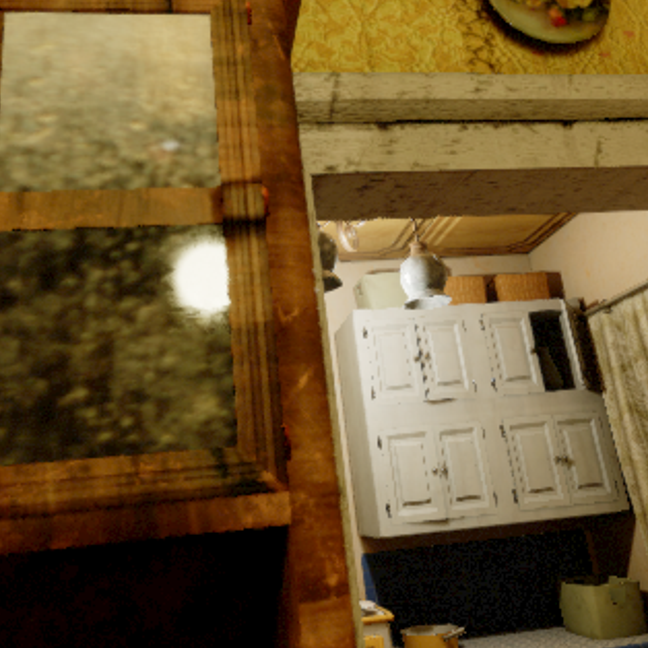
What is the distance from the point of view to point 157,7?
29.7 inches

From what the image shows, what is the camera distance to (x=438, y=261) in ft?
9.05

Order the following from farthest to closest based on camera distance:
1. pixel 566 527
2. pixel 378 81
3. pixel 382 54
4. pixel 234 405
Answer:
pixel 566 527, pixel 382 54, pixel 378 81, pixel 234 405

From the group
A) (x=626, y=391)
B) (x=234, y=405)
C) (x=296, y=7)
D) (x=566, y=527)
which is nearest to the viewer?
(x=234, y=405)

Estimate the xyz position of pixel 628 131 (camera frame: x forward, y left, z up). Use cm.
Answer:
(137, -63, 40)

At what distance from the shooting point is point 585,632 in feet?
11.0

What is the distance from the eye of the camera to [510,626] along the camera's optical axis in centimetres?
365

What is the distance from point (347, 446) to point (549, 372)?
119 centimetres

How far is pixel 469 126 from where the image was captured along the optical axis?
130 cm

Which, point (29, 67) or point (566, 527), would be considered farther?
point (566, 527)

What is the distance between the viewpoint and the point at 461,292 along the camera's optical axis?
12.3 ft

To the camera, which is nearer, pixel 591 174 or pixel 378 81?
pixel 378 81

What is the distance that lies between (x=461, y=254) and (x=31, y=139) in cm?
371

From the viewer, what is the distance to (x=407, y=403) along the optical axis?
3409mm

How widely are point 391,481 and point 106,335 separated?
2781mm

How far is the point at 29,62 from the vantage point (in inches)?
28.2

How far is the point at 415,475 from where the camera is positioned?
3293 mm

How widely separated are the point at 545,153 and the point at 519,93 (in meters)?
0.13

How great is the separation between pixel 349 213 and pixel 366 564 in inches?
105

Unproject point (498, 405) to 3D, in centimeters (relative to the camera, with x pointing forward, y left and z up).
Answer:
(349, -89, -41)

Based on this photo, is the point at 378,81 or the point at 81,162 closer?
the point at 81,162

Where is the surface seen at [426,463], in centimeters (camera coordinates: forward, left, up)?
(333, -49, -67)

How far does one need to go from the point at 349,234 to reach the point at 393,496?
4.20 feet
